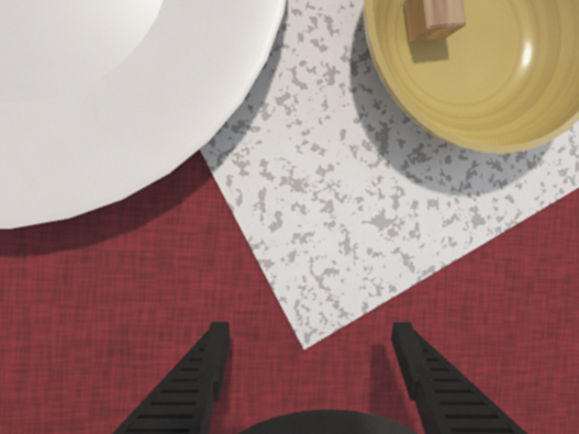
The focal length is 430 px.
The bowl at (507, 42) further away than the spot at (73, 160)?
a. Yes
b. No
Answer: a
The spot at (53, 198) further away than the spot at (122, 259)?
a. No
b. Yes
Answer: a
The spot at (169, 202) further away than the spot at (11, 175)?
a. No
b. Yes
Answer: b
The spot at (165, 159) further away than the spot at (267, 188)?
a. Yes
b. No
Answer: b
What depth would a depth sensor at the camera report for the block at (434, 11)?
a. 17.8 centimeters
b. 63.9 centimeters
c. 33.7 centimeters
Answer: a
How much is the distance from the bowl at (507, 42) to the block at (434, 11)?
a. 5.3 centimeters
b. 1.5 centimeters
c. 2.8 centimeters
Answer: a
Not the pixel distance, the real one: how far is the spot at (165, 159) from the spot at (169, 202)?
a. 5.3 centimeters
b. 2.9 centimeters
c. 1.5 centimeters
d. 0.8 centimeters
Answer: b
